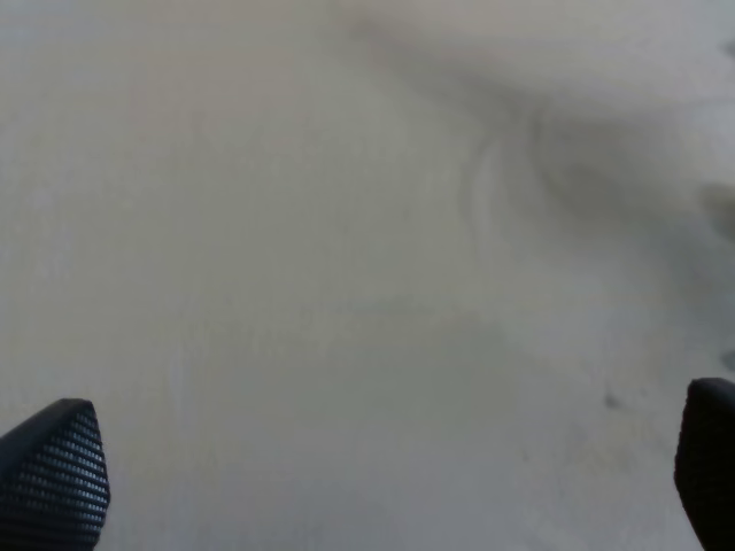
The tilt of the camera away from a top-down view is 36°.
